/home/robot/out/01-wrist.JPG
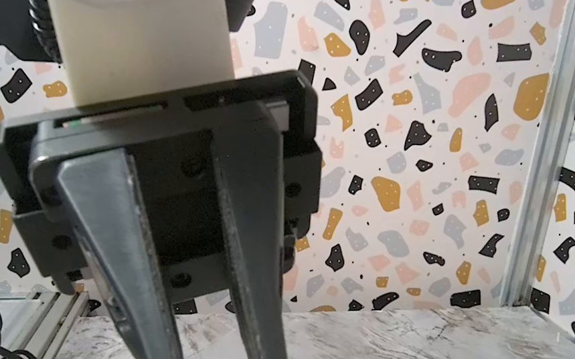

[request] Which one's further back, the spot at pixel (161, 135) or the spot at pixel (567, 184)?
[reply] the spot at pixel (567, 184)
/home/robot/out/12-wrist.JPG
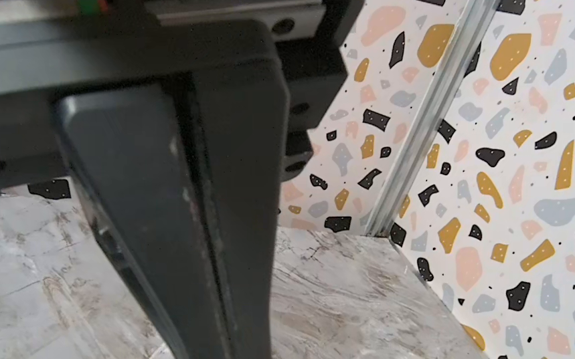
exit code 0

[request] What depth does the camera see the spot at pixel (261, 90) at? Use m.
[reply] 0.095 m
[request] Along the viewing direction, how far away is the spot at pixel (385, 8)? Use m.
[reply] 0.722 m
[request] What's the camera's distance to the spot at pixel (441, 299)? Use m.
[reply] 0.732 m
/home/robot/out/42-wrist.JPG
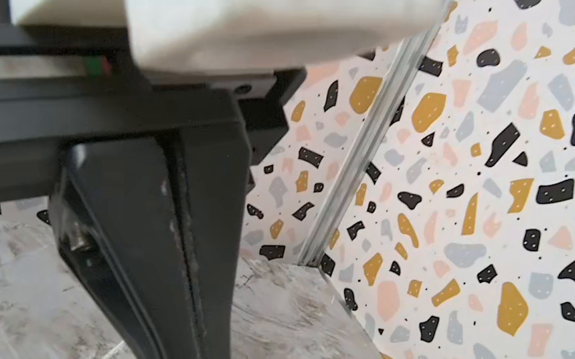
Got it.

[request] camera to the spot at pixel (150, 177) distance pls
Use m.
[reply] 0.105 m
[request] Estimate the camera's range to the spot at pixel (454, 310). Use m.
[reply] 0.641 m
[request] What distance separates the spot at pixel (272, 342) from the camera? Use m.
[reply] 0.600 m
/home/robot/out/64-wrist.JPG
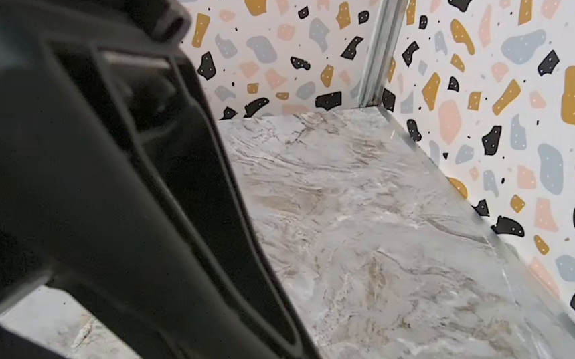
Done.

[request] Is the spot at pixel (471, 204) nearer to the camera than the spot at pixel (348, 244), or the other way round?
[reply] the spot at pixel (348, 244)
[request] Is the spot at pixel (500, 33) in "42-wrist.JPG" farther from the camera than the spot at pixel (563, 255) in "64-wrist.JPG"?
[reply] yes
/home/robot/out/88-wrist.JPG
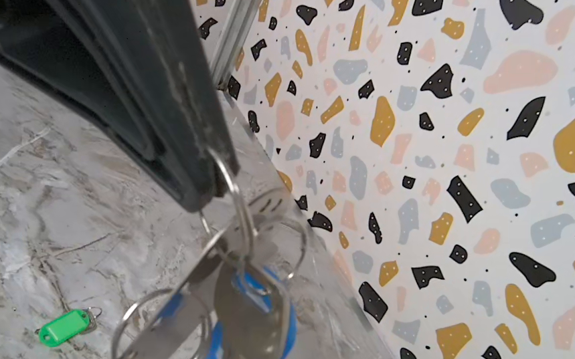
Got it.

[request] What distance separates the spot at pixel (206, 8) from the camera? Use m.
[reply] 0.857 m
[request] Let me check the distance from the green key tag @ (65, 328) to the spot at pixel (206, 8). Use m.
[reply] 0.619 m
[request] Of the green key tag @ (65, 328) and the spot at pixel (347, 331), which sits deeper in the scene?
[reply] the spot at pixel (347, 331)
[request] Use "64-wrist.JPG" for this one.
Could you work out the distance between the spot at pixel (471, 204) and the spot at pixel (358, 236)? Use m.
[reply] 0.220 m
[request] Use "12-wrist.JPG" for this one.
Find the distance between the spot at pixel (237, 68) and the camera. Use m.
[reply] 0.095 m
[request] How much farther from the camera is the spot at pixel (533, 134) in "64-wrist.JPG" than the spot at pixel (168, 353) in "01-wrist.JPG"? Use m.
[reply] 0.512 m
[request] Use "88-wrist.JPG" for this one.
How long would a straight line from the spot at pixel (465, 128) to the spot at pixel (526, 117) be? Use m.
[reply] 0.068 m
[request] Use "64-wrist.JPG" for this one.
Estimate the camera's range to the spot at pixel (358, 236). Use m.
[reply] 0.597 m
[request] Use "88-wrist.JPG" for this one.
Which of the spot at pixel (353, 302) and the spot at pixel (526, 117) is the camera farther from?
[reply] the spot at pixel (353, 302)
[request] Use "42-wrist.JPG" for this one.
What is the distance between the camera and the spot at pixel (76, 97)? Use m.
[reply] 0.102 m
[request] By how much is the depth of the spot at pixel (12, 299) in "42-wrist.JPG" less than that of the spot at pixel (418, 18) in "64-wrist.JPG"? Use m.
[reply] 0.333 m
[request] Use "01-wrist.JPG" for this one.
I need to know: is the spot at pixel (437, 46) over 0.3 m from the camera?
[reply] yes
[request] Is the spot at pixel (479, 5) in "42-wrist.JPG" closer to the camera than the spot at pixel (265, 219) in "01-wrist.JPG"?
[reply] no
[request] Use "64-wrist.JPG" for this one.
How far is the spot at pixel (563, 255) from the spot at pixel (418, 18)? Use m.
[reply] 0.423 m
